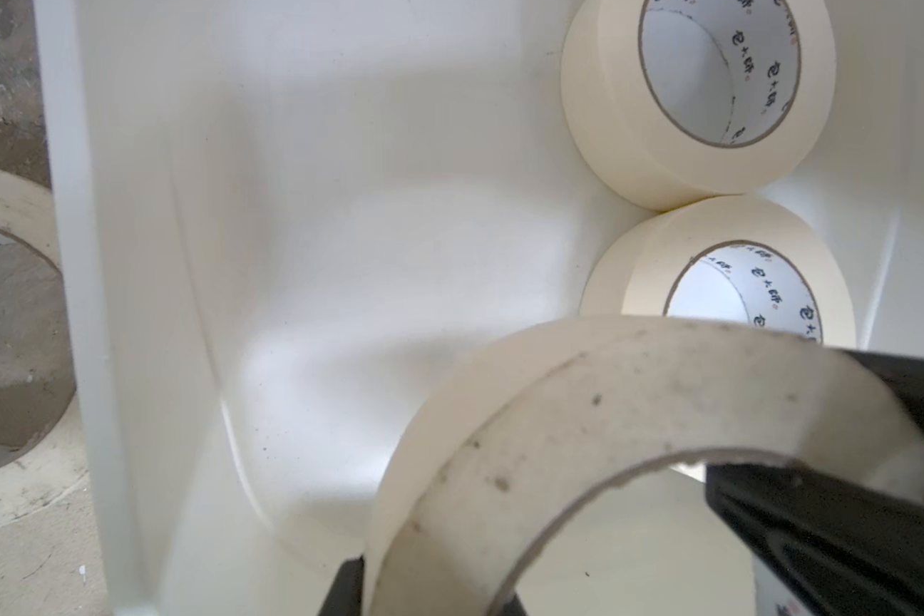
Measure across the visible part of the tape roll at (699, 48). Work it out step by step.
True size ≈ 12.1 cm
Edges: (561, 84), (830, 26)
Size in the image = √((830 − 561)² + (84 − 26)²) = 275 px
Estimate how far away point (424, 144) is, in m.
0.220
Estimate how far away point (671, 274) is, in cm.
20.0
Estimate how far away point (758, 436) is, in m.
0.072
